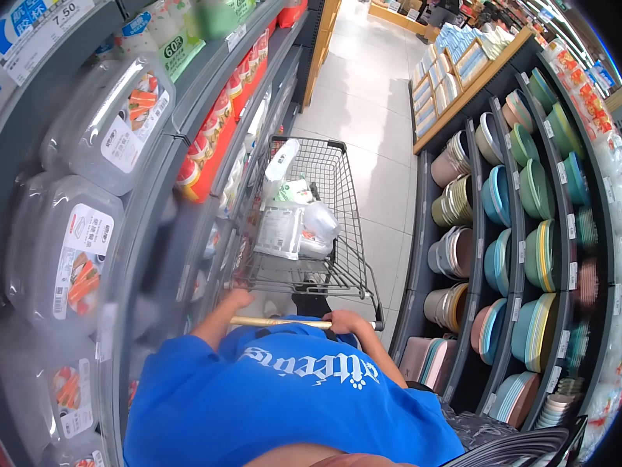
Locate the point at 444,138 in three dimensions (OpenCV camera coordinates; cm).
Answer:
(112.2, -79.0, 166.0)

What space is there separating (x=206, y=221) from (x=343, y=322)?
18.62 inches

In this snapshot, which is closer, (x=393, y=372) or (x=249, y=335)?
(x=393, y=372)

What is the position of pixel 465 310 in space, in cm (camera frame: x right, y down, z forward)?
(87.3, 41.6, 108.3)

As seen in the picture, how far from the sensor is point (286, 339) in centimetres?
48.4

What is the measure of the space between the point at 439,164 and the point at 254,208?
1573mm

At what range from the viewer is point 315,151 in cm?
119.1

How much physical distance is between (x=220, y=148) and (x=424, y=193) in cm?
173.9

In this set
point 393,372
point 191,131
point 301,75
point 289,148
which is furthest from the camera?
point 301,75

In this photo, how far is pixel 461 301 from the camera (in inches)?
49.04

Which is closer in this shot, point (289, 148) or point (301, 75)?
point (289, 148)

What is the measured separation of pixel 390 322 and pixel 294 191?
1239 mm

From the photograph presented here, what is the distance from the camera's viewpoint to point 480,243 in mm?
1143

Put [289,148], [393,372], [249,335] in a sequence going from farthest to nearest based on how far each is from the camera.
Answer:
[289,148] > [249,335] > [393,372]

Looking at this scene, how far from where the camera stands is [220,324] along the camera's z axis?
0.550 meters

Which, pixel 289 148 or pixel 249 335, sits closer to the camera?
pixel 249 335

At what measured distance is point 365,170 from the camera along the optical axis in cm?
193.3

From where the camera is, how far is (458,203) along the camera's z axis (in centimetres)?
143.8

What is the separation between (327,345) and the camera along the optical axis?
445 millimetres

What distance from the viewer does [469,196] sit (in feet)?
4.306

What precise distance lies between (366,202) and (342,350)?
5.190 feet

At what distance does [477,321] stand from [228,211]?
135.9 cm

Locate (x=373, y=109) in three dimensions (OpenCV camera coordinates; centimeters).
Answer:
(66.8, -128.1, 219.8)
